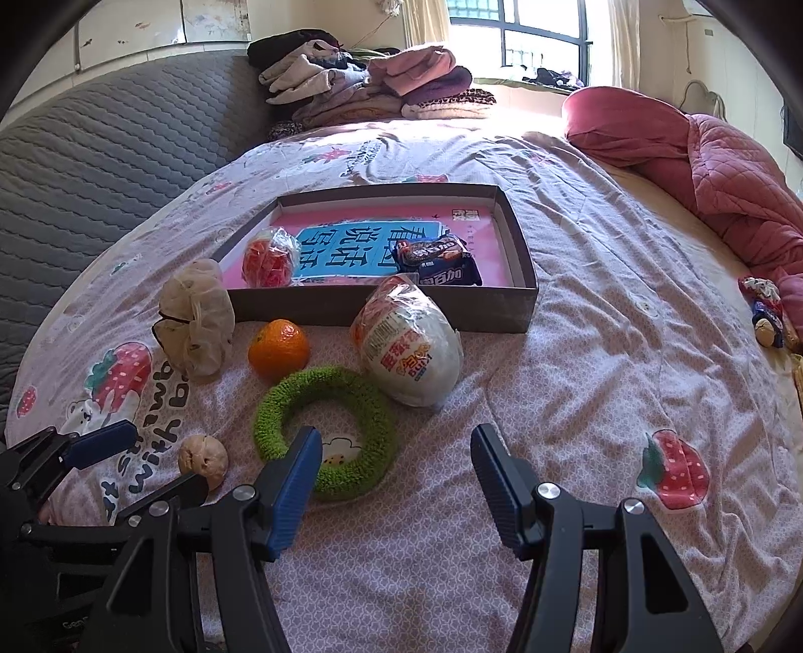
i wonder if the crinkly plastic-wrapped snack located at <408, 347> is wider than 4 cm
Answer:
Yes.
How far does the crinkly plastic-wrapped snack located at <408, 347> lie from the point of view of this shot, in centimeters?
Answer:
14.5 cm.
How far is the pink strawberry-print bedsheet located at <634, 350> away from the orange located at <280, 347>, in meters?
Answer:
0.248 m.
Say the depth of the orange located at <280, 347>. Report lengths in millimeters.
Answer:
175 mm.
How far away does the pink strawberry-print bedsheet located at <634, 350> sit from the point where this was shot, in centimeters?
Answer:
18.3 cm.
